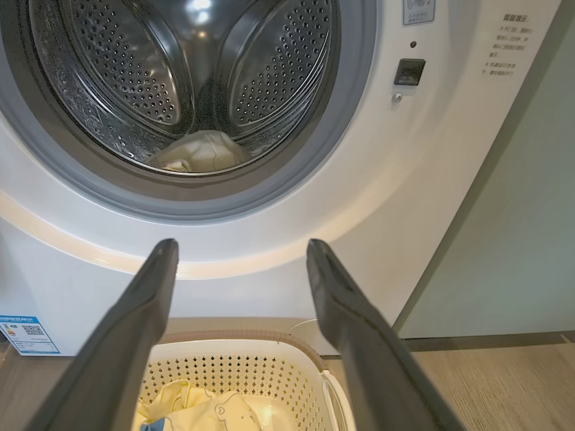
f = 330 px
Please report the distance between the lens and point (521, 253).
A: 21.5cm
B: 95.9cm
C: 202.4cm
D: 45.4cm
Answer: D
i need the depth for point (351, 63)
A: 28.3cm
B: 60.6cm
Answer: A
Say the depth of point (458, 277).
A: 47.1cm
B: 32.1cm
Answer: A
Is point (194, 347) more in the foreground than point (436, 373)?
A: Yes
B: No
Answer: A
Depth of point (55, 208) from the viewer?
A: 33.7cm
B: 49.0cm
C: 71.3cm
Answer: A
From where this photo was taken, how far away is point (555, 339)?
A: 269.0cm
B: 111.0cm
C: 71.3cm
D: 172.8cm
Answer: C
